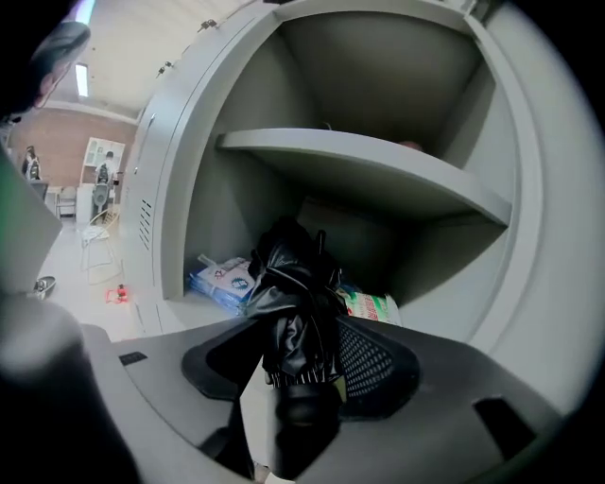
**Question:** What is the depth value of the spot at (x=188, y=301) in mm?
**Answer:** 142 millimetres or so.

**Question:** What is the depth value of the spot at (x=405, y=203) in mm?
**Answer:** 195 millimetres or so.

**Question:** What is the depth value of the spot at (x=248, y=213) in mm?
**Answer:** 258 millimetres or so.

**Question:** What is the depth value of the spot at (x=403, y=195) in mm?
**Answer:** 161 millimetres or so.

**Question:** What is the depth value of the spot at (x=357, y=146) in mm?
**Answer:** 96 millimetres or so.

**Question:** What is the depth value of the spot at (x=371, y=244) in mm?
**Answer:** 434 millimetres or so.

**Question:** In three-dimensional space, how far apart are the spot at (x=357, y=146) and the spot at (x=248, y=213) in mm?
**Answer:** That's roughly 219 millimetres.

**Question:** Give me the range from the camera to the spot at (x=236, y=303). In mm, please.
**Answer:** Roughly 151 millimetres from the viewpoint.

